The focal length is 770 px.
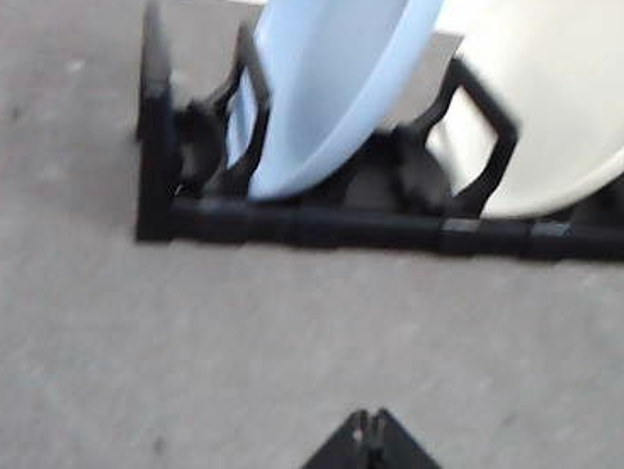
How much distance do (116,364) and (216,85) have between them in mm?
296

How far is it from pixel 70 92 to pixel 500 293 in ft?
0.969

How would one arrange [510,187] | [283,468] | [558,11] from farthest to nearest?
1. [558,11]
2. [510,187]
3. [283,468]

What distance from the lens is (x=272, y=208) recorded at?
396mm

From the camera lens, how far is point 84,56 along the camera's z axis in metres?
0.554

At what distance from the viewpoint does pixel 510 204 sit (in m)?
0.419

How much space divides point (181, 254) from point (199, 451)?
0.408 feet

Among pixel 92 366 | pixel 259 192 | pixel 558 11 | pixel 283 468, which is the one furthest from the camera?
pixel 558 11

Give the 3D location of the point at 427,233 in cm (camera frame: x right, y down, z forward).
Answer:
(6.3, -0.1, 41.8)

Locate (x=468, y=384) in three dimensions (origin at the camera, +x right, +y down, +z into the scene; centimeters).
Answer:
(7.0, 6.7, 33.8)

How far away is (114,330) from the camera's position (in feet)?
1.077

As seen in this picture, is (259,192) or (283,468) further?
(259,192)

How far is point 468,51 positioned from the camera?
0.517 metres

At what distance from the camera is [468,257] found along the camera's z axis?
0.431 m

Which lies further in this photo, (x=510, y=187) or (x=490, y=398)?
(x=510, y=187)

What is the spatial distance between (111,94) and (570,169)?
0.957 ft

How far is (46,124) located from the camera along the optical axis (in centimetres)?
46.5

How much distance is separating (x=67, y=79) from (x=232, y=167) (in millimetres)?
183

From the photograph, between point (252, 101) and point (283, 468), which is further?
point (252, 101)

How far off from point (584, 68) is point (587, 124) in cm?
4.4

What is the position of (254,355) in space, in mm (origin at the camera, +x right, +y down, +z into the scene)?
(-25, 52, 330)

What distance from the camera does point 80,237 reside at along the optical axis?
0.379 m

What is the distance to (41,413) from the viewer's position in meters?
0.285
